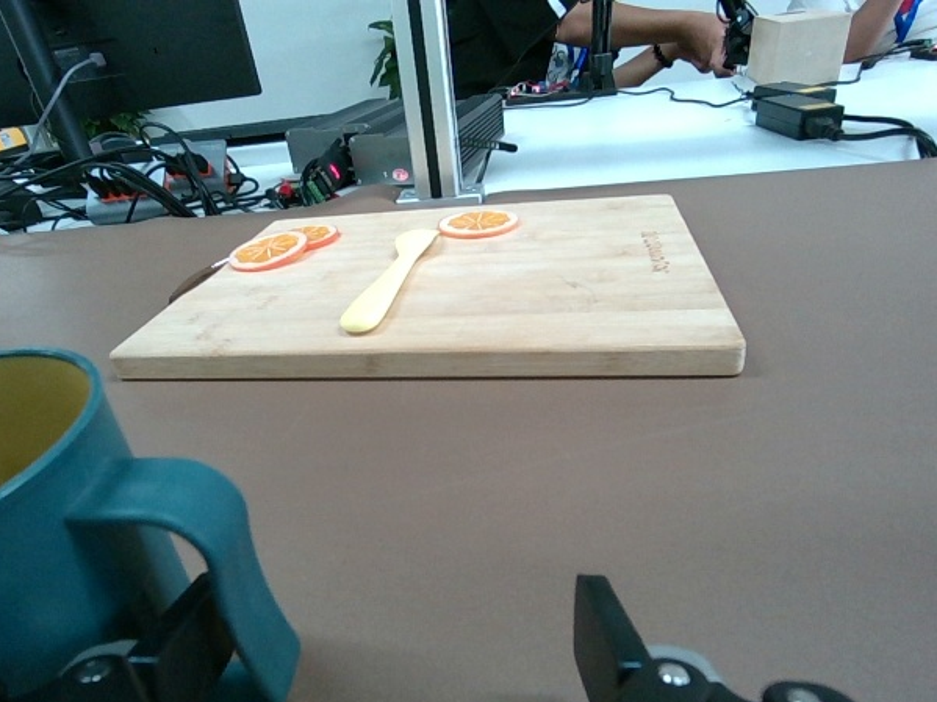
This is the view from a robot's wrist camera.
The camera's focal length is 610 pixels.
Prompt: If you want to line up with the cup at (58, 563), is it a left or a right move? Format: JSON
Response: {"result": "left"}

